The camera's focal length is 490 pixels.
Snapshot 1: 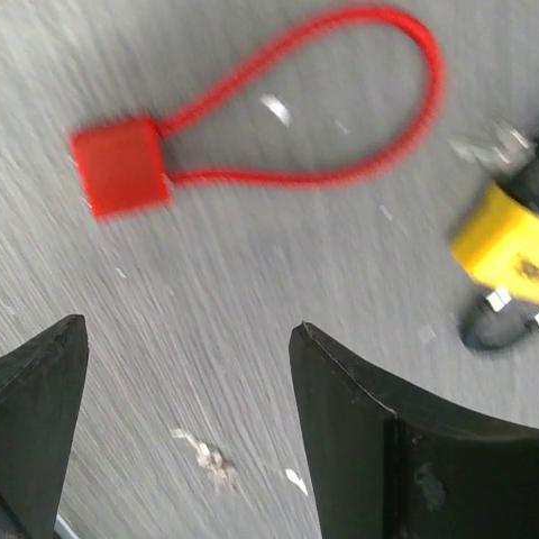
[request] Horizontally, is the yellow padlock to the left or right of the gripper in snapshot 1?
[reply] Right.
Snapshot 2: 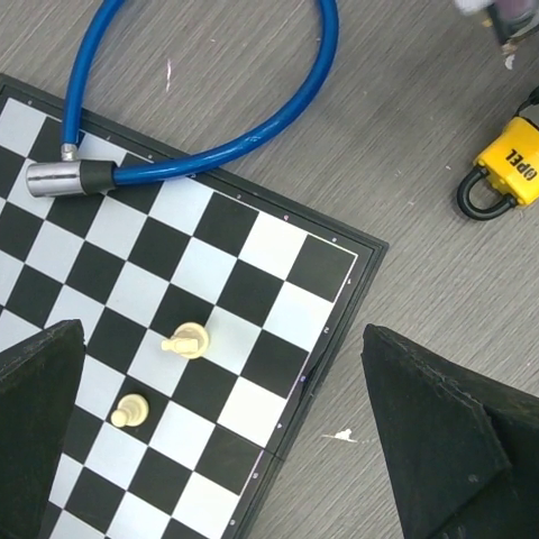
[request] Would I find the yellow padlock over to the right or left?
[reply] Right.
